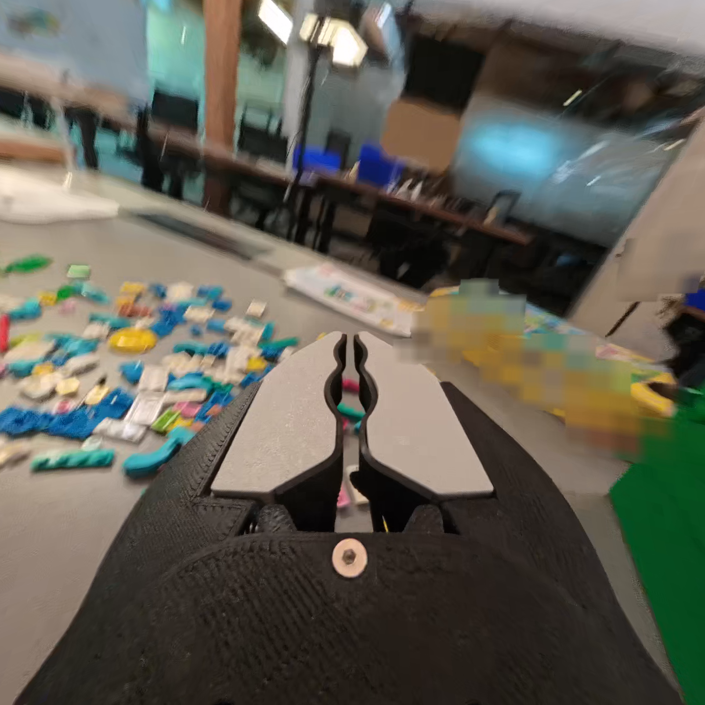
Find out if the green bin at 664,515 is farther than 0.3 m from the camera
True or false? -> False.
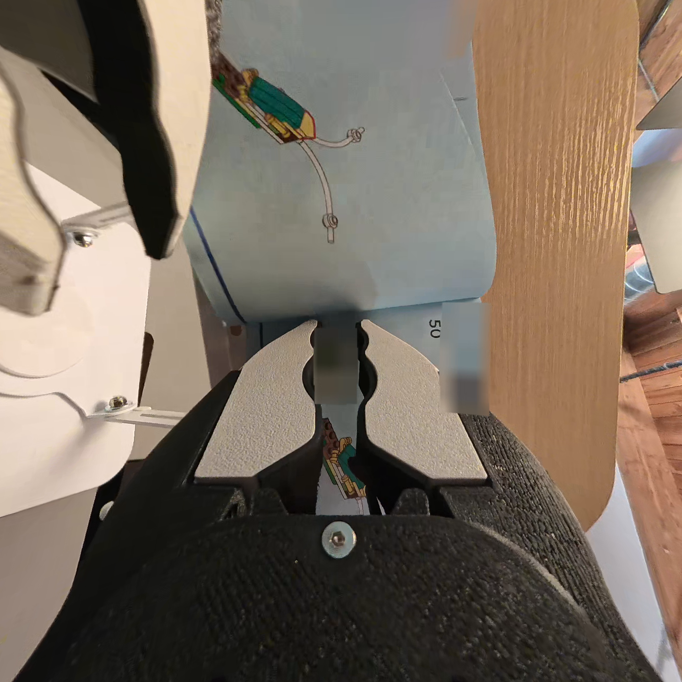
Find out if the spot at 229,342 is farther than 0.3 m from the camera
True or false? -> False.
